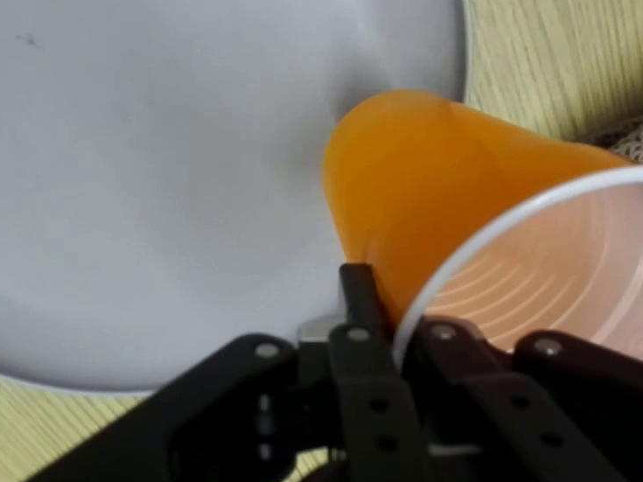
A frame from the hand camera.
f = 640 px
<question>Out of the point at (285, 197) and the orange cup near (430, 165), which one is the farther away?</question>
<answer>the point at (285, 197)</answer>
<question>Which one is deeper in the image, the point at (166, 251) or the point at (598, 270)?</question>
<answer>the point at (166, 251)</answer>
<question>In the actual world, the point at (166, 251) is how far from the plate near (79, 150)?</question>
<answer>5.8 cm</answer>
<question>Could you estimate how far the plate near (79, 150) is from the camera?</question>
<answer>24.8 cm</answer>
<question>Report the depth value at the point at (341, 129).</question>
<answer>22.4 cm</answer>
